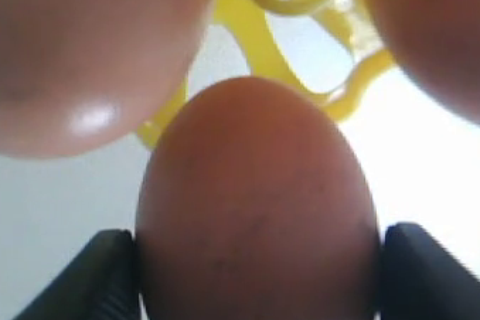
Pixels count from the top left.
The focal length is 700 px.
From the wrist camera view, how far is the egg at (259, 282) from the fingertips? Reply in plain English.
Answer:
From the fingertips, the distance to the egg at (259, 282) comes to 2.1 cm.
